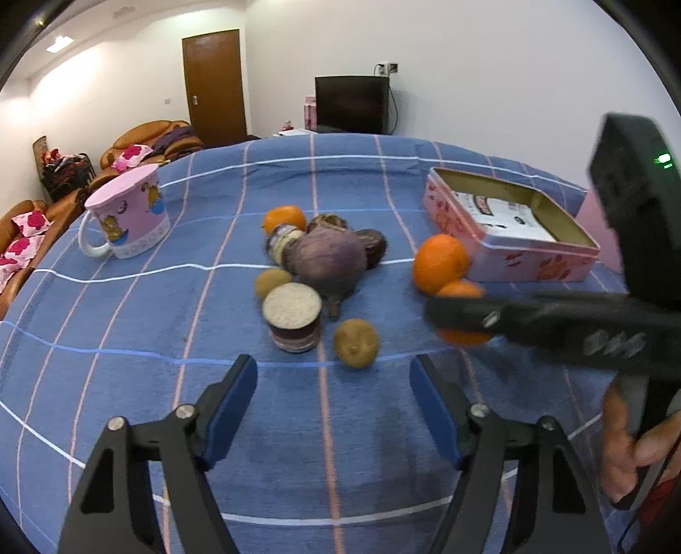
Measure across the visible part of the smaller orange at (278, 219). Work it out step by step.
Actual span: about 3.9 cm
Endpoints: (262, 222), (305, 216)
Span in pixels = sqrt((305 - 262)^2 + (222 - 216)^2) = 43 px
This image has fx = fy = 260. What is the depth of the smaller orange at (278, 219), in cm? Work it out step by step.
Depth = focal length * actual span / span in pixels = 260 * 3.9 / 43 = 23.6 cm
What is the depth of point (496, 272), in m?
0.194
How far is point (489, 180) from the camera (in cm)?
27.8
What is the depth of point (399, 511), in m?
0.089
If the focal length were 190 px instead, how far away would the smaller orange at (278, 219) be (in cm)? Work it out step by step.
Depth = focal length * actual span / span in pixels = 190 * 3.9 / 43 = 17.2 cm
